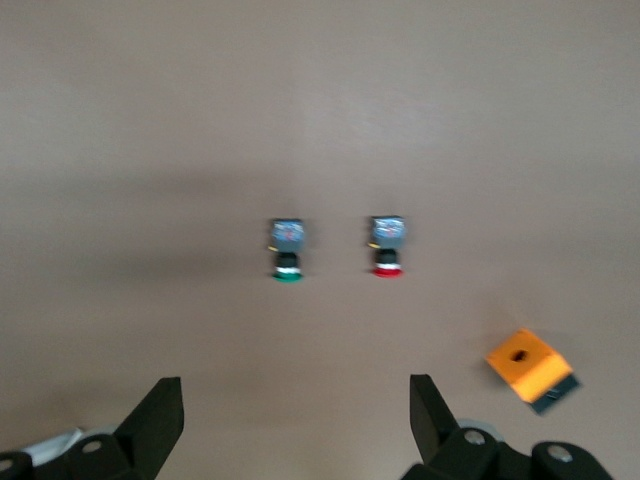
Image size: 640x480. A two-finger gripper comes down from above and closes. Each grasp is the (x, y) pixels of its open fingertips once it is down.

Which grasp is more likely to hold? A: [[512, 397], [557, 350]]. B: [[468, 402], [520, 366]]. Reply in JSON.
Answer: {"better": "A", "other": "finger_hits_object"}

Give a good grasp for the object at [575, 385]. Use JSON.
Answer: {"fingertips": [[508, 395], [561, 353]]}

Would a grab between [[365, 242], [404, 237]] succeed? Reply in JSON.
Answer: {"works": true}

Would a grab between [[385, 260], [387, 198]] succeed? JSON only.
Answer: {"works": true}

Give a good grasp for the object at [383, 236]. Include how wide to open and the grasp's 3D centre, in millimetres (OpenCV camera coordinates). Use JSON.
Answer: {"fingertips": [[363, 230], [407, 229]], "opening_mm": 58, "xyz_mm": [81, -15, 500]}

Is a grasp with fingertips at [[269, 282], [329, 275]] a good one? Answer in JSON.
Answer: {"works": false, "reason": "misses"}

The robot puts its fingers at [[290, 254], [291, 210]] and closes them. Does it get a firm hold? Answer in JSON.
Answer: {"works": true}

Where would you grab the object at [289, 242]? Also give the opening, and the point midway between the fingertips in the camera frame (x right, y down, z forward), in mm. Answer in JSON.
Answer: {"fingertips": [[265, 232], [310, 233]], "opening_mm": 56, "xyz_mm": [-43, -11, 488]}

